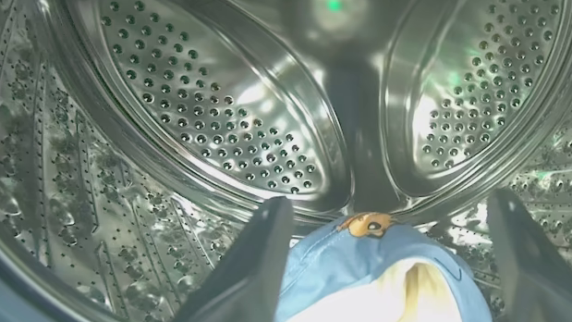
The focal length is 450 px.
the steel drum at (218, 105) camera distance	0.483 m.
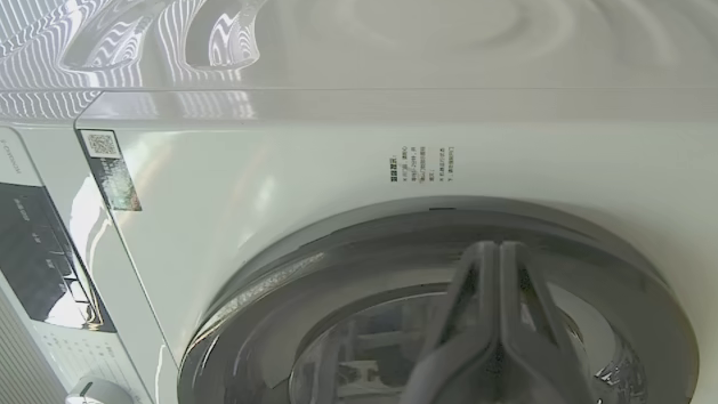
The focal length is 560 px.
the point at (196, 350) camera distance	0.484 m.
